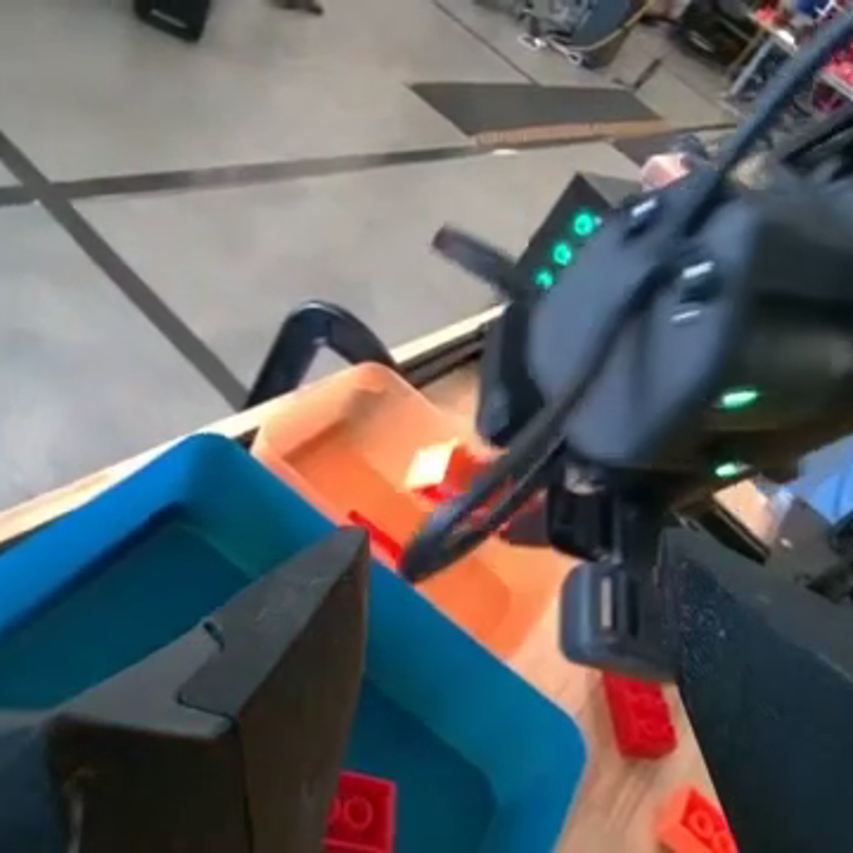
- If I poke the red block near (655, 721) on its right side, will it slide toward the centre of the photo?
1) no
2) yes
- 2)
- To centre the blue bin near (112, 579) in a zoomed-in view, which direction should the view window pan, left or right?
1) left
2) right
- 1)
